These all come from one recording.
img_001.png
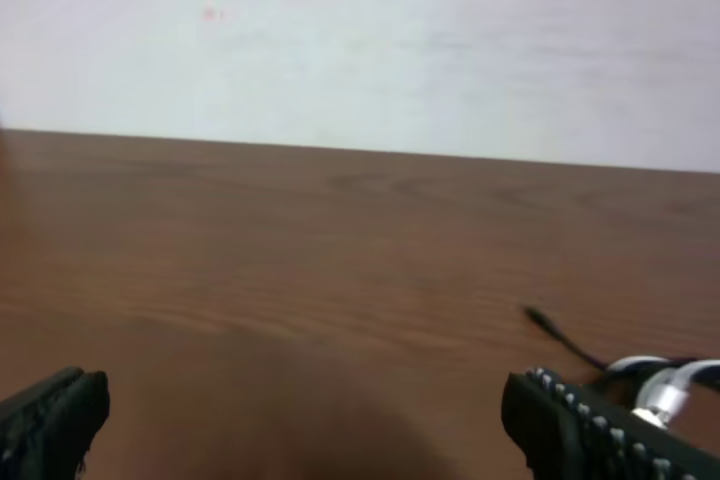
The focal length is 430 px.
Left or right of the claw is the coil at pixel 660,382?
Right.
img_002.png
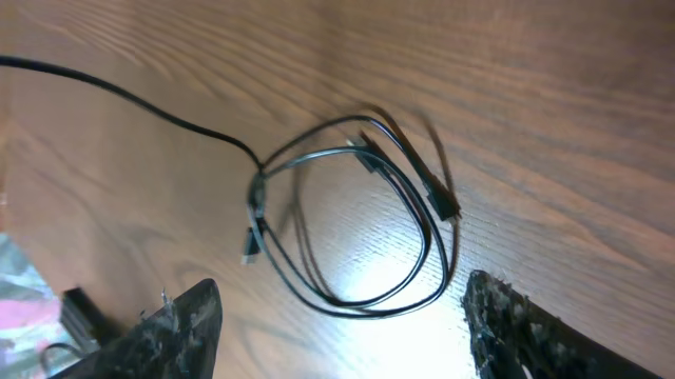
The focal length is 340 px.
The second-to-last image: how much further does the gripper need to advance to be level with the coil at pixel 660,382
14 cm.
